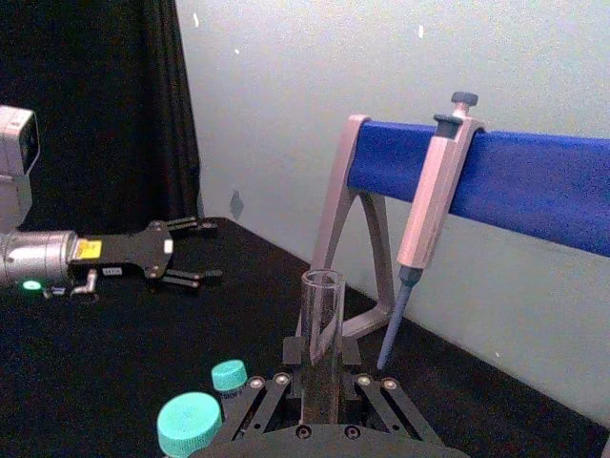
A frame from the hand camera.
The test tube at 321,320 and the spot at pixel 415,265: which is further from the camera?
The spot at pixel 415,265.
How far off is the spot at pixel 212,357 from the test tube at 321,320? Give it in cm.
34.6 cm.
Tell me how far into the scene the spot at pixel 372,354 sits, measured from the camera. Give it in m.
0.449 m.
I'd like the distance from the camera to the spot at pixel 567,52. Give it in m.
0.319 m.
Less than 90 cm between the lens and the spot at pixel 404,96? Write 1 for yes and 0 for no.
1
